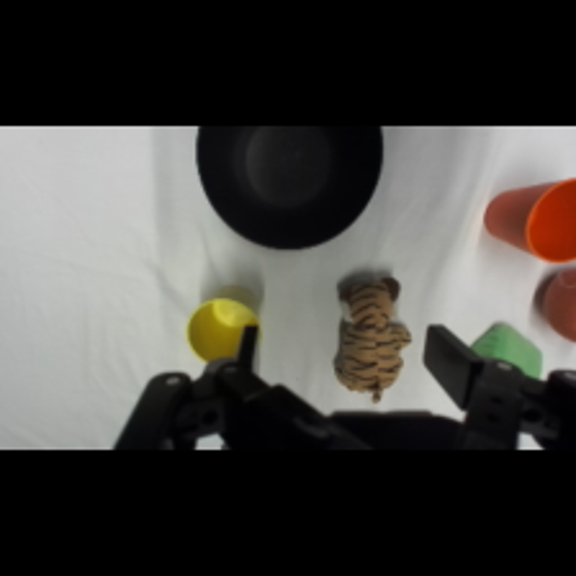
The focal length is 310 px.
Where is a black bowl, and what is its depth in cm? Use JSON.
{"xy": [276, 186], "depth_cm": 36.0}
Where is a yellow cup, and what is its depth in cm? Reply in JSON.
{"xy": [217, 327], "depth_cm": 40.5}
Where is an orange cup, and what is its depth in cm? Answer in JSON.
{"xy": [541, 230], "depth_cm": 34.6}
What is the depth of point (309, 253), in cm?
38.5
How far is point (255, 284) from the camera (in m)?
0.397
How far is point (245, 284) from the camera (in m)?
0.397
